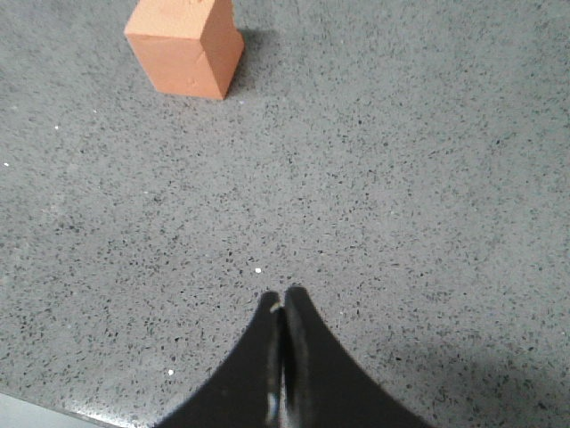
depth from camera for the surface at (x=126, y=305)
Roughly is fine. about 29 centimetres
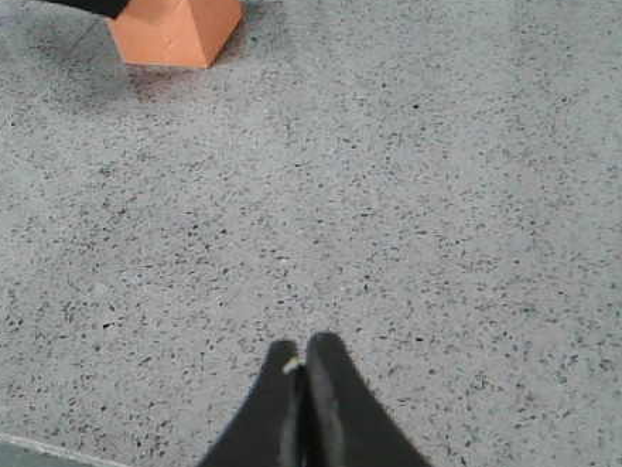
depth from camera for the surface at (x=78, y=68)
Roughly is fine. about 44 centimetres
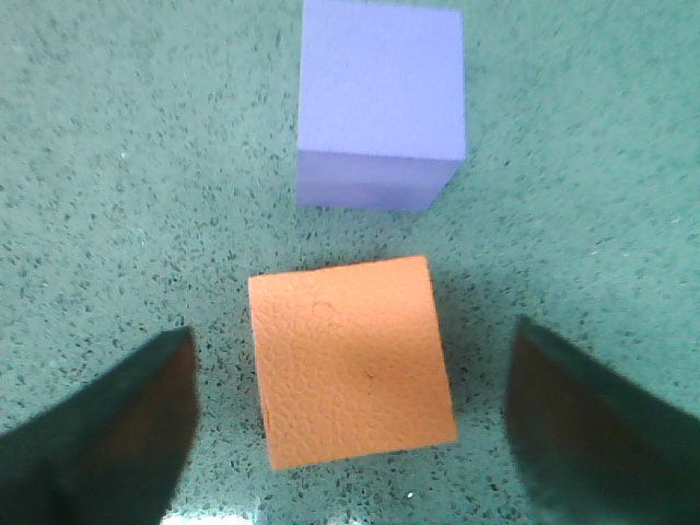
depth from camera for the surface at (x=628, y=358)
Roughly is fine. about 24 centimetres
